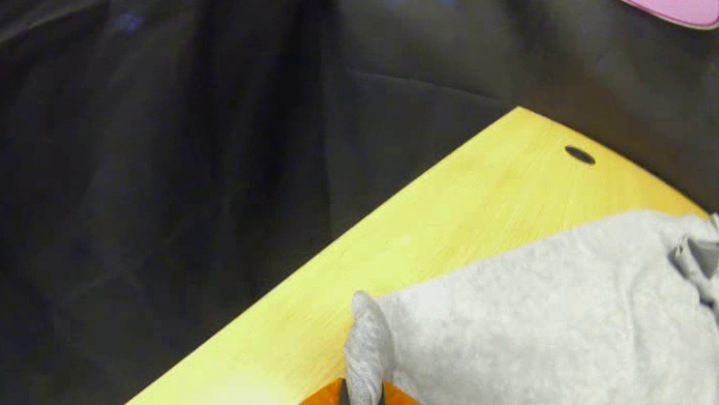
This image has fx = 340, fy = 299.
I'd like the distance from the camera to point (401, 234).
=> Somewhere near 247 millimetres.
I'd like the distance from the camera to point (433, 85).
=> Somewhere near 570 millimetres.
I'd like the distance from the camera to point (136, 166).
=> Somewhere near 309 millimetres.
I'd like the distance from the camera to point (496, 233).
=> Somewhere near 258 millimetres.
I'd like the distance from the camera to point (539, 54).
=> Somewhere near 459 millimetres.
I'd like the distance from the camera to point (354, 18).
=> Somewhere near 515 millimetres.
